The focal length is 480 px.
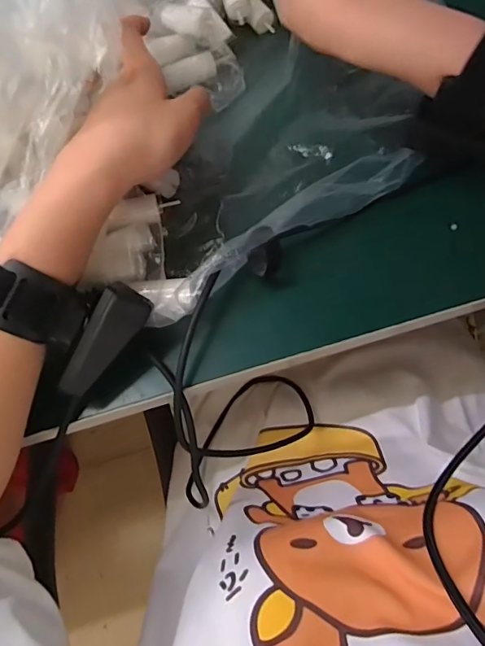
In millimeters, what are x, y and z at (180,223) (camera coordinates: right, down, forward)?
(-45, -72, 347)

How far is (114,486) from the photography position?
40.99 inches

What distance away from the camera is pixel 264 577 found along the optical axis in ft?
0.866

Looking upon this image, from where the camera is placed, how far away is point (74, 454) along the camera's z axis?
1.043 m

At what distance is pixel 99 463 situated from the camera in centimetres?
106.7

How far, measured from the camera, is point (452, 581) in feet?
0.787

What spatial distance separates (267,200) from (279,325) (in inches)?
3.60

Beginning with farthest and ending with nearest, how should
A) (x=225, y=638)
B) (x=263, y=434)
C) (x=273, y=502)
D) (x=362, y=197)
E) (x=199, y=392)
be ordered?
(x=199, y=392) → (x=263, y=434) → (x=273, y=502) → (x=362, y=197) → (x=225, y=638)

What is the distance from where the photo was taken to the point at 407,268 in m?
0.364

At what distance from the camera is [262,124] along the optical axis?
1.253 feet

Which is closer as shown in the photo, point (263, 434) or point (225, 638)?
point (225, 638)

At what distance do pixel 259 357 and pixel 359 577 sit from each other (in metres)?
0.147

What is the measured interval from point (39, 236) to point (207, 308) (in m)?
0.125

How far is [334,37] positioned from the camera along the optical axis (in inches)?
12.11

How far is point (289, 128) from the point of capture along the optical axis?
38.5 cm

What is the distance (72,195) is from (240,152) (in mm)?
162

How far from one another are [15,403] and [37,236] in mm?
102

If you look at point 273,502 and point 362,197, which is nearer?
point 362,197

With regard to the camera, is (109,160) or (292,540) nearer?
(109,160)

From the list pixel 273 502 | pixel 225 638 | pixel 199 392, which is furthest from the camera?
pixel 199 392

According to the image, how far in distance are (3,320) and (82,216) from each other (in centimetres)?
6.7

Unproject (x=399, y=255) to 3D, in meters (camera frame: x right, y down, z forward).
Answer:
(0.118, -0.051, 0.362)

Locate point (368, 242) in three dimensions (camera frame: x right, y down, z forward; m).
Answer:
(0.093, -0.060, 0.358)
